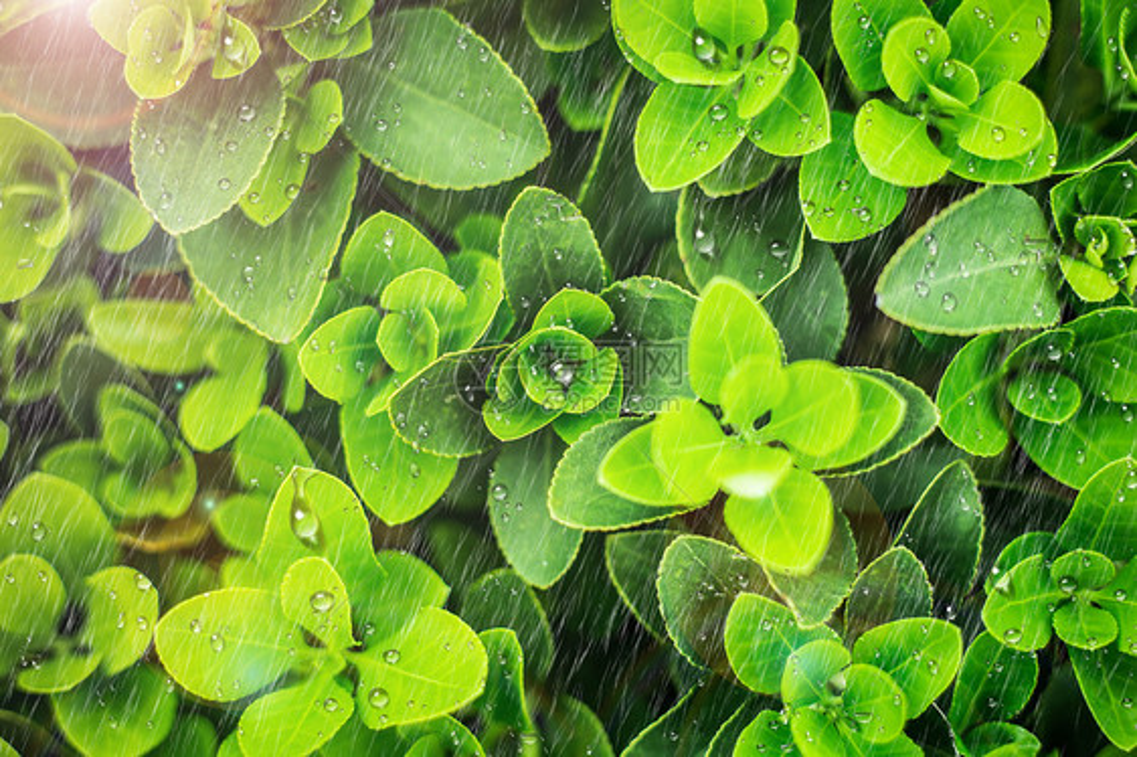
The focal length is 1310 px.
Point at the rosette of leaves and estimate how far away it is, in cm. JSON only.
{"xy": [761, 432], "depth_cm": 24.8}
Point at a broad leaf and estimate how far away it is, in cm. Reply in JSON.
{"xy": [429, 86], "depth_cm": 26.2}
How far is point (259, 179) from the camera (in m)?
0.260
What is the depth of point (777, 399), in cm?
24.8
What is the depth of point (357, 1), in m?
0.260
